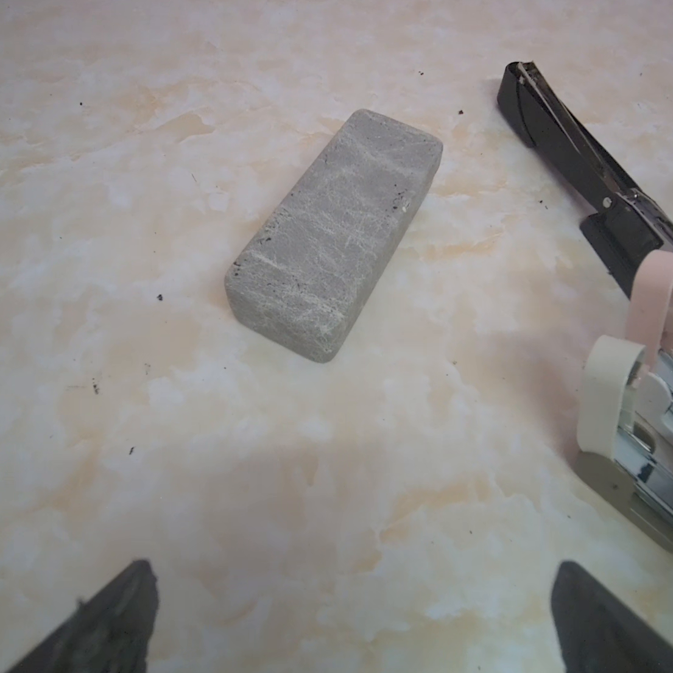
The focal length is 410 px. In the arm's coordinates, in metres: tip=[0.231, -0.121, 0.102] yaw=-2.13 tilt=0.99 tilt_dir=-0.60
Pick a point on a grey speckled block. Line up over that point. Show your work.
Grey speckled block: at (306, 271)
Spot straight below the gripper: (331, 595)
Gap right in the image ≈ -0.017 m
Gap up in the image ≈ 0.136 m
Image right, in the arm's axes = (cos(yaw), sin(yaw)) = (cos(-2.13), sin(-2.13)) = (-0.531, -0.848)
Image up, in the arm's axes = (-sin(yaw), cos(yaw)) = (0.848, -0.531)
Move = gap right * image right + gap up * image up = -0.017 * (-0.531, -0.848) + 0.136 * (0.848, -0.531) = (0.124, -0.058) m
Goal = tip + move = (0.231, -0.121) + (0.124, -0.058) = (0.355, -0.179) m
Length of the move = sqrt(0.124^2 + (-0.058)^2) = 0.137 m
Already lined up (within 0.02 m)? 0.137 >= 0.02, so no
